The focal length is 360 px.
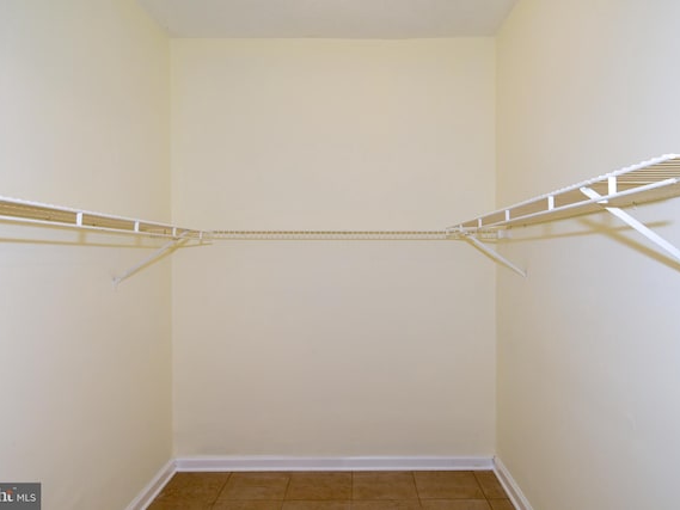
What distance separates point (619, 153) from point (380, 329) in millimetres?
1595

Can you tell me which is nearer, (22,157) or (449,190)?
(22,157)

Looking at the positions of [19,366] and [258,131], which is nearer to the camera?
[19,366]

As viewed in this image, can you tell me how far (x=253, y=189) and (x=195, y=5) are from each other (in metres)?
1.07

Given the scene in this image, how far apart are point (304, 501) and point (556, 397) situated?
4.83 ft

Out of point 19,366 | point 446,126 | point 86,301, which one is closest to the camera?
point 19,366

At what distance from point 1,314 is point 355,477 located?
6.63 feet

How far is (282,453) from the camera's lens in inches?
93.7

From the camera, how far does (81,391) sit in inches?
61.0

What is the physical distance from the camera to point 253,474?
2327 mm

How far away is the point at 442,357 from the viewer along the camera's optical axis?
2.37 meters

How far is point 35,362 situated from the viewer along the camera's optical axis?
132cm

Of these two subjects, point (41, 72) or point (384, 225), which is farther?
point (384, 225)

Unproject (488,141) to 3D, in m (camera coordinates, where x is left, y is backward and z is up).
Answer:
(-0.96, -2.35, 0.74)

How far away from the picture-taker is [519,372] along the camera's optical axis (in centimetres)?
201

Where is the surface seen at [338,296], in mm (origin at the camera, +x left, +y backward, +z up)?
(8, -2395, -276)

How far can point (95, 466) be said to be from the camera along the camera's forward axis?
164 centimetres

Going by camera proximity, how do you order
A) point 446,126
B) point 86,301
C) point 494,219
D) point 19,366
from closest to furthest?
point 19,366
point 86,301
point 494,219
point 446,126

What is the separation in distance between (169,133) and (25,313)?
1.47 metres

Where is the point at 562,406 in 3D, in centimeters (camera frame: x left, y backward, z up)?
(-96, -156, -65)

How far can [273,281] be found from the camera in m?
2.41

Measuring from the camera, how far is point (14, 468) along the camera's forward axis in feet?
4.08

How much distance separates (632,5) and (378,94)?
4.73 feet
